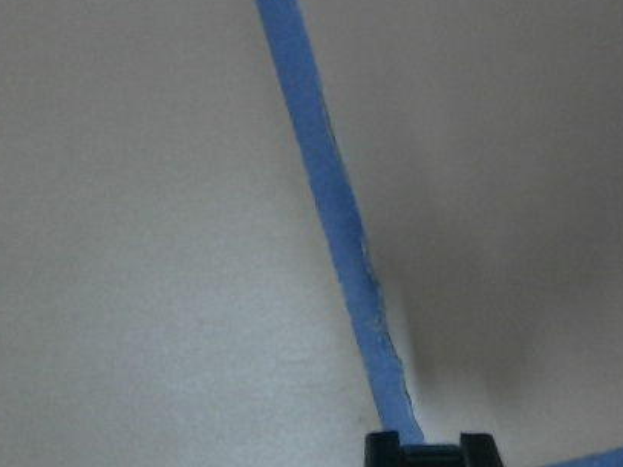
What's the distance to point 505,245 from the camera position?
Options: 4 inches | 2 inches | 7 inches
7 inches
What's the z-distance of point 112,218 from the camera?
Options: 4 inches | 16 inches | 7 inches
7 inches
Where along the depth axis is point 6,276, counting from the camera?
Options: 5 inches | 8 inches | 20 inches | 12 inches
8 inches
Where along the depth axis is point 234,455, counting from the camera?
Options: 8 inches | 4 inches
8 inches
